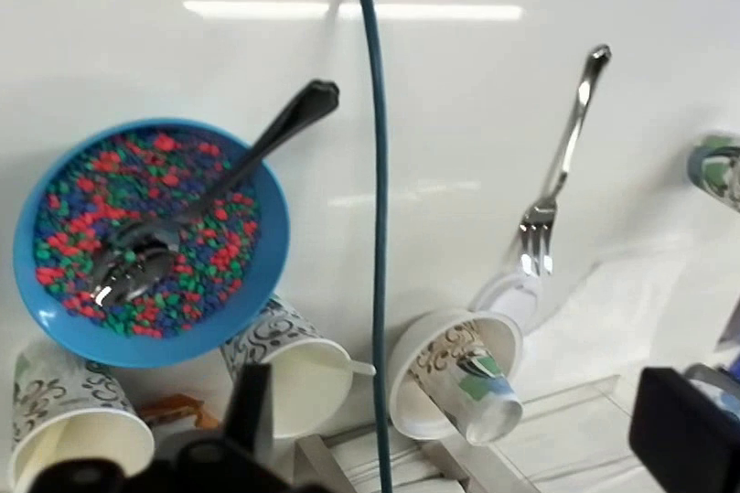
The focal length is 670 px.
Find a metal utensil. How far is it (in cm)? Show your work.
Location: (537, 221)
Opposite edges: (528, 274), (589, 51)
Size in pixels = sqrt((589 - 528)**2 + (274 - 51)**2) = 231 px
Actual size ~ 21.8 cm
Depth = focal length * actual size / size in pixels = 670 * 21.8 / 231 = 63.2 cm
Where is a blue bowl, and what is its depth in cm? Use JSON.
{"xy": [90, 340], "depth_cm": 45.1}
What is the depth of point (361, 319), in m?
0.635
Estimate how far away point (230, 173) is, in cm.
42.9
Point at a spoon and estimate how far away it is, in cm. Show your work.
Location: (134, 261)
Opposite edges: (91, 293), (338, 95)
Size in pixels = sqrt((338 - 91)**2 + (293 - 95)**2) = 317 px
Actual size ~ 20.9 cm
Depth = focal length * actual size / size in pixels = 670 * 20.9 / 317 = 44.2 cm
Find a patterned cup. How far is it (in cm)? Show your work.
Location: (281, 340)
Opposite edges: (250, 324), (334, 412)
Size in pixels = sqrt((334 - 250)**2 + (412 - 324)**2) = 122 px
Actual size ~ 9.3 cm
Depth = focal length * actual size / size in pixels = 670 * 9.3 / 122 = 51.1 cm
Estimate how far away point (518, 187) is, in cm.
63.3
